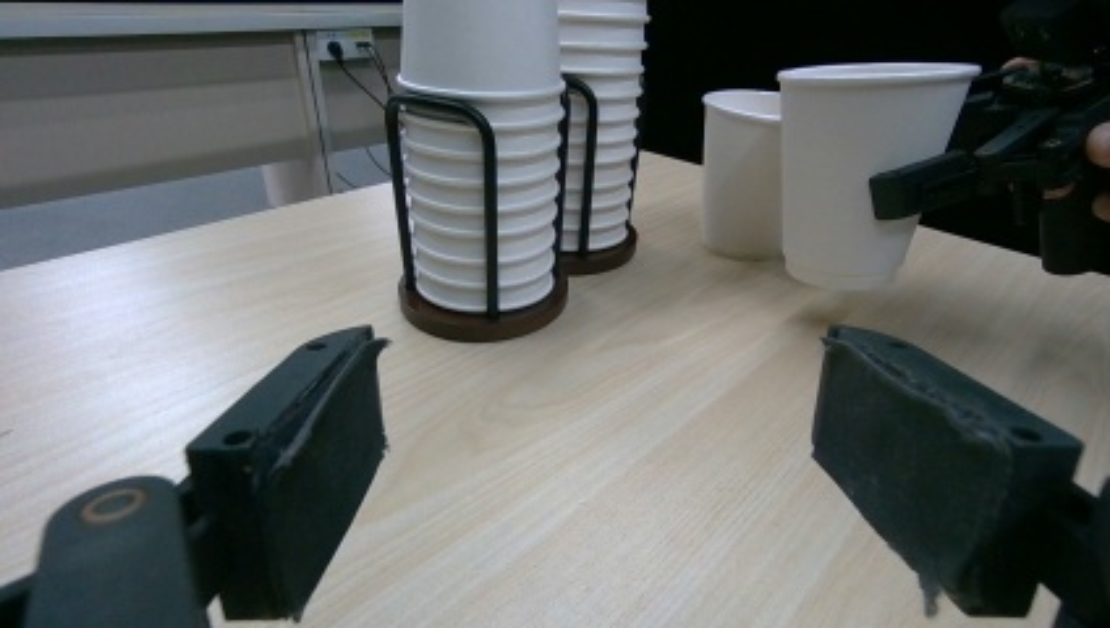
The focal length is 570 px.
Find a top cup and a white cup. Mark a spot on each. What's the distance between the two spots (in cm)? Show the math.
Top cup: pixel (480, 45), depth ≈ 24.5 cm
White cup: pixel (742, 163), depth ≈ 37.4 cm
Offset across the image ≈ 15.8 cm
Depth offset = 37.4 − 24.5 = 12.9 cm
Straight-line distance = √(offset across the image² + depth offset²) = √(15.8² + 12.9²) = 20.4 cm
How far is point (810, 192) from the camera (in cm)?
29.1
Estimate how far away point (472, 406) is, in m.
0.266
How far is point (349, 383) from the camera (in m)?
0.083
